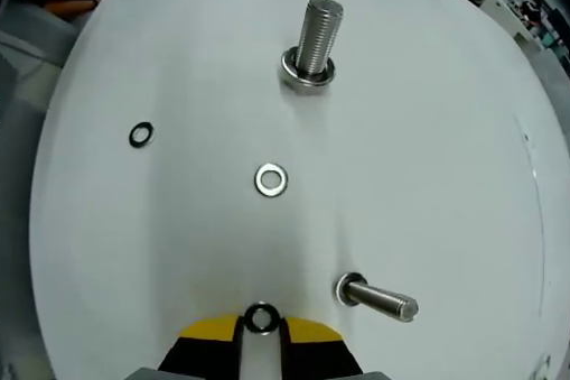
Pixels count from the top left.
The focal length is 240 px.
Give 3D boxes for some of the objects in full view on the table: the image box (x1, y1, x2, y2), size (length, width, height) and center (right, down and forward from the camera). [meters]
silver metal bolt: [335, 272, 419, 322]; [0.017, 0.013, 0.059]; [0.039, 0.045, 0.095] m

